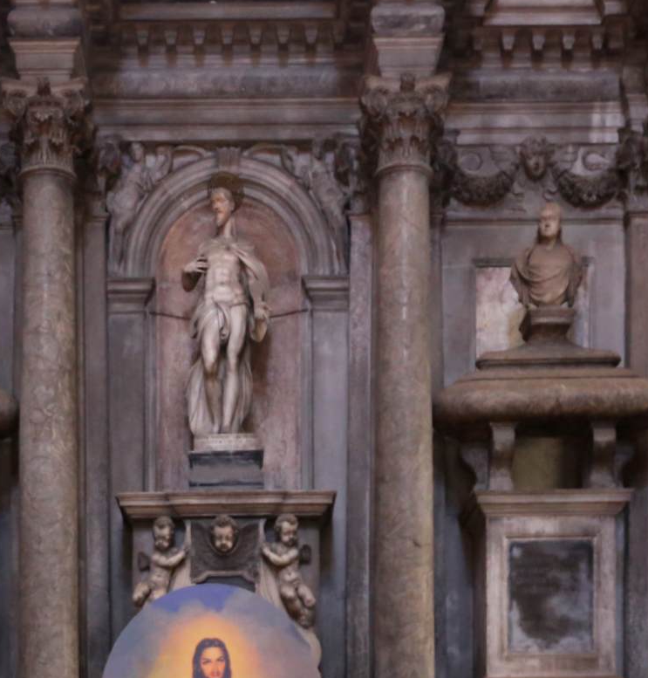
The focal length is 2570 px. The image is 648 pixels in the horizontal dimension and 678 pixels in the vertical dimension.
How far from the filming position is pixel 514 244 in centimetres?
1698

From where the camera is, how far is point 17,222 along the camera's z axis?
16.8 m

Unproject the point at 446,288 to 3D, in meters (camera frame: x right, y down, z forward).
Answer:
(0.80, -0.33, 16.91)

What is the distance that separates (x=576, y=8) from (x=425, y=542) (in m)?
3.70

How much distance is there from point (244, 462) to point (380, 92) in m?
2.46

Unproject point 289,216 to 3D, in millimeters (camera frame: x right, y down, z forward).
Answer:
(-230, -805, 16938)

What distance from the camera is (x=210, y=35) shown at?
16.8 meters

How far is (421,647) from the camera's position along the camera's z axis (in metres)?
15.7

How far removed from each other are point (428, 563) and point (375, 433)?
0.88 meters

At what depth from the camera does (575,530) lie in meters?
16.0

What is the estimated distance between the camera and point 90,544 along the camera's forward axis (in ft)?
54.1

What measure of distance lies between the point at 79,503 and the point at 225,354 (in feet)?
4.37

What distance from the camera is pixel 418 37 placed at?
1601 centimetres

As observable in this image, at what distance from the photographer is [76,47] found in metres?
15.9

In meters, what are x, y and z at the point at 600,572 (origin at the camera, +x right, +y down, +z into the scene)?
(1.69, 1.43, 15.93)

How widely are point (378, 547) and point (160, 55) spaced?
359 cm

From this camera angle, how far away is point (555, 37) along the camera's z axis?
16.8m

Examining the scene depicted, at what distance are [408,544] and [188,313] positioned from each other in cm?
231
